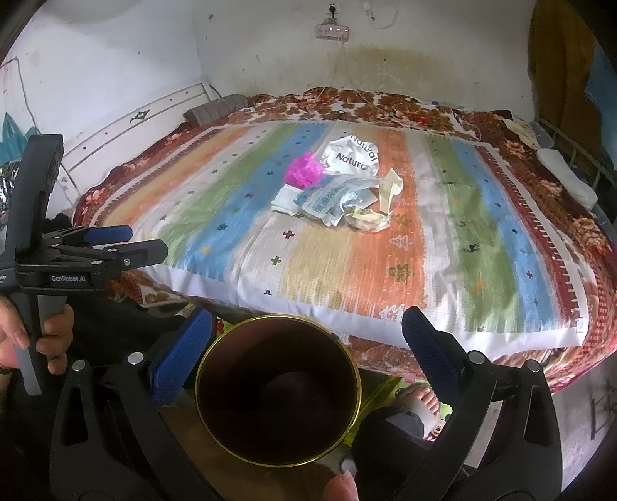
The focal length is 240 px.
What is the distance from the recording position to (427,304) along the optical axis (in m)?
0.306

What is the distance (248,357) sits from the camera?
417 millimetres

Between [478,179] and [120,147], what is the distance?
155.5 centimetres

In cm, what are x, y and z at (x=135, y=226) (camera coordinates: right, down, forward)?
(-44.4, -4.7, 50.0)

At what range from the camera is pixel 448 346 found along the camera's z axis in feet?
0.255

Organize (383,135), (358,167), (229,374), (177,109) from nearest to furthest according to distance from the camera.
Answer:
(229,374) → (358,167) → (383,135) → (177,109)

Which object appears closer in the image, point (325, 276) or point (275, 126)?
point (325, 276)

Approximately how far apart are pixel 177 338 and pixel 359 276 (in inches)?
11.54

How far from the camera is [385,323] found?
1.032ft

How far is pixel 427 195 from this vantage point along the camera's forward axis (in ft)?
1.624

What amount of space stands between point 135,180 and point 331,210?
2.646ft

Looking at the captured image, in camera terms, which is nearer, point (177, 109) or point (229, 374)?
point (229, 374)

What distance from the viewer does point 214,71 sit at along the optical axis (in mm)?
1264

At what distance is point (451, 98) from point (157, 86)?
1.717 meters

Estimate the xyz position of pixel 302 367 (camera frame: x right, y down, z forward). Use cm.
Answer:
(-0.8, 28.8, 50.2)

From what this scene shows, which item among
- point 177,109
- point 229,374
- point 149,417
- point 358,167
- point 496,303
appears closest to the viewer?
point 149,417

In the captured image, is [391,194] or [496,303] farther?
[391,194]

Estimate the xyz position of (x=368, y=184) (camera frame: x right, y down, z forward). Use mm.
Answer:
(114, -109, 417)

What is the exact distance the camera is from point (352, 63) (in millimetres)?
1006

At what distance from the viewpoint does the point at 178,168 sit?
748mm

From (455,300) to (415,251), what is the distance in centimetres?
10.9

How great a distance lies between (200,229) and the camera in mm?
463

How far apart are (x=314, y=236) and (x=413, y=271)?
17.7 cm
